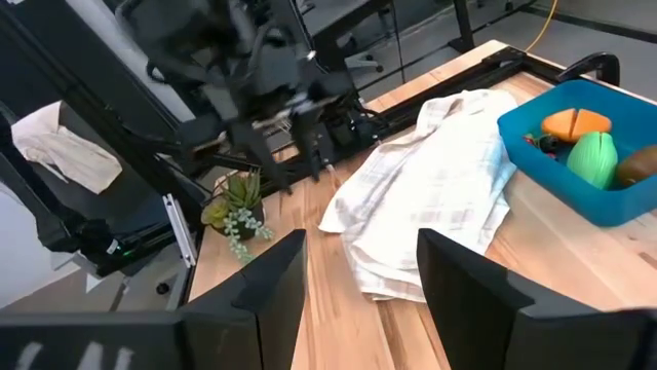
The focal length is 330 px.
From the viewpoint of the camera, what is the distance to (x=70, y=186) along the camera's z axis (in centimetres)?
156.6

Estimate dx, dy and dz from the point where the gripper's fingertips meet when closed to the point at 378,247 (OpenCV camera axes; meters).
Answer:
(0.044, 0.061, 0.318)

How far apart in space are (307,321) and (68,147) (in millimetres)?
1690

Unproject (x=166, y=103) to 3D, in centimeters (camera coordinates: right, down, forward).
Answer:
(-166.2, -80.6, 325.3)

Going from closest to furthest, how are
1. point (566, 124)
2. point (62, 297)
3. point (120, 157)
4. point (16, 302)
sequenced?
1. point (566, 124)
2. point (120, 157)
3. point (62, 297)
4. point (16, 302)

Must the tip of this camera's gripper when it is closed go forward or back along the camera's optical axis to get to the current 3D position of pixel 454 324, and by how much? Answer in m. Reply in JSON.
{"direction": "back", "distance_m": 0.029}

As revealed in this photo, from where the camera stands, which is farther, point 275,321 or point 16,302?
point 16,302

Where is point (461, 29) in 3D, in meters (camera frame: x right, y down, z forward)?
(0.954, -1.180, 2.501)

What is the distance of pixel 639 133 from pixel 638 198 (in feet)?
0.396

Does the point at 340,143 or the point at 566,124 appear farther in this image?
the point at 340,143

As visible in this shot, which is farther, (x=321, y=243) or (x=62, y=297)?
(x=62, y=297)

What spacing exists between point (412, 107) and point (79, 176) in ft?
5.451

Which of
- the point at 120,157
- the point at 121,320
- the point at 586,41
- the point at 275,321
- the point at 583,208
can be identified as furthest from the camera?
the point at 586,41

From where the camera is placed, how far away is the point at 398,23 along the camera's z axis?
3630mm

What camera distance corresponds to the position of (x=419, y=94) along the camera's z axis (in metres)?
0.707

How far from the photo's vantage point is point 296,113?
342 millimetres

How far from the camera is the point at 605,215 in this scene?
34.4cm

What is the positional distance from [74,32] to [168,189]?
3.038 m

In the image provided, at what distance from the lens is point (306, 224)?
0.582m

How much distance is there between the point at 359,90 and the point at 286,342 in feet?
9.844

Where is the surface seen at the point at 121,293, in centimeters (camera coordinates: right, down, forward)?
(-146.1, 73.9, 224.7)

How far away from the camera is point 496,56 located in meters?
0.671

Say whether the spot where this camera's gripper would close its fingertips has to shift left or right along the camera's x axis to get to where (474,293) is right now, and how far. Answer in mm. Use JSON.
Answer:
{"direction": "right", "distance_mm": 19}

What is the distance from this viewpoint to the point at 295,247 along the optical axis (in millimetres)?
89

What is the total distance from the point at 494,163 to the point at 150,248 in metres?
0.718

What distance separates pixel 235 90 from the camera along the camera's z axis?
0.311m

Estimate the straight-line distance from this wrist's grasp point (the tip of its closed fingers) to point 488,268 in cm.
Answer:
4.1
